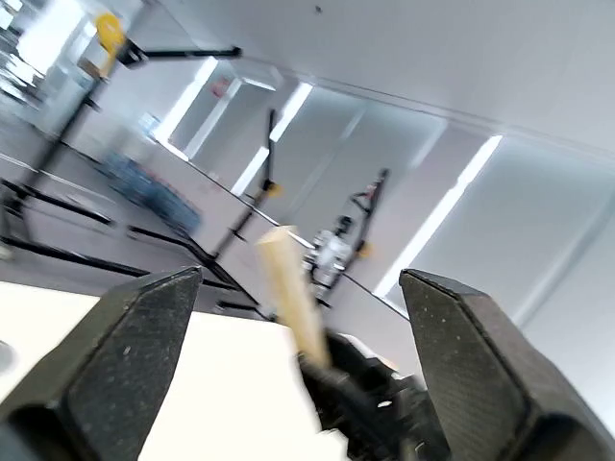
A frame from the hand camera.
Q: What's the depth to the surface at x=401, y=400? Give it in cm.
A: 19.8 cm
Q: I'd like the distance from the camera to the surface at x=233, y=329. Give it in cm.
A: 64.5 cm
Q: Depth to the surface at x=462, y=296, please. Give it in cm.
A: 6.9 cm
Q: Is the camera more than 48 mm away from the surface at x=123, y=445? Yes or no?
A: yes
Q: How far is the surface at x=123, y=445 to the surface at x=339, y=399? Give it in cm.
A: 16.0 cm
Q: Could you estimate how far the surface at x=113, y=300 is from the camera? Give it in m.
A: 0.066 m
